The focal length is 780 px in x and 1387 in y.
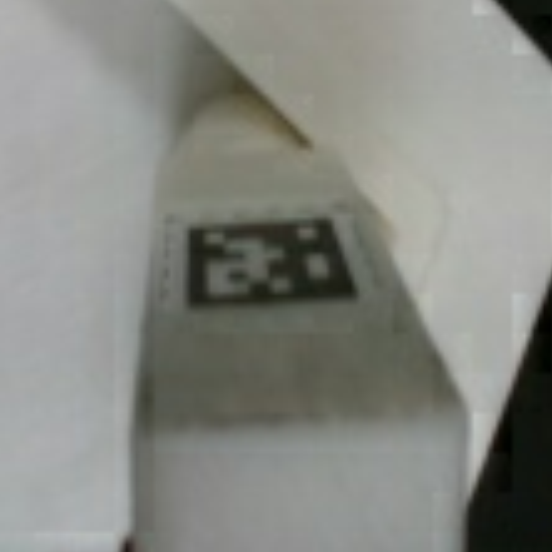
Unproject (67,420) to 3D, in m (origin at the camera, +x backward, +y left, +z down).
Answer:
(-0.164, 0.044, 0.017)

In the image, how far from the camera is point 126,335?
162mm

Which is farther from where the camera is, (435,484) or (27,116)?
(27,116)

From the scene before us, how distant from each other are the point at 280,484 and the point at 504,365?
87mm

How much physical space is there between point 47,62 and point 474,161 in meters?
0.08

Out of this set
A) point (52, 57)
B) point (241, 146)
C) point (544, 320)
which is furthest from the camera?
point (544, 320)

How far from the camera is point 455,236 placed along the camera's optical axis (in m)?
0.14

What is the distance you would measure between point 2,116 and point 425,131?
0.08m

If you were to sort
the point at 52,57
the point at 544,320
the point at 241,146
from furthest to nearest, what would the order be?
the point at 544,320, the point at 52,57, the point at 241,146

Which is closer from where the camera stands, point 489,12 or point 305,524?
point 305,524

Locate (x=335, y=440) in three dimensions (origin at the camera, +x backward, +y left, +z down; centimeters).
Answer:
(-6.9, -0.5, 0.8)

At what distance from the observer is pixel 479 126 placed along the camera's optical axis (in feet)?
0.45

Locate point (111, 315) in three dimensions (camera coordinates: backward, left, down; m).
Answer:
(-0.161, 0.034, 0.005)

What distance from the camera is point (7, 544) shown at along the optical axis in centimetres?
16.6

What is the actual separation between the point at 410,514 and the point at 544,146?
81mm

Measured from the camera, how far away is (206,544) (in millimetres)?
68

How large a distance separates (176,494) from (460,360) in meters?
0.09

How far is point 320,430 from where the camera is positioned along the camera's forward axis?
0.226ft

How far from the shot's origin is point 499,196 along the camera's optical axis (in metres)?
0.14

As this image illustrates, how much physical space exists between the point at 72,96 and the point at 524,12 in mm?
93

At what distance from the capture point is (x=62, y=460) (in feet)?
0.54

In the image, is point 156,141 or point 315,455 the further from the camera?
point 156,141

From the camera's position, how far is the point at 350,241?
0.311ft
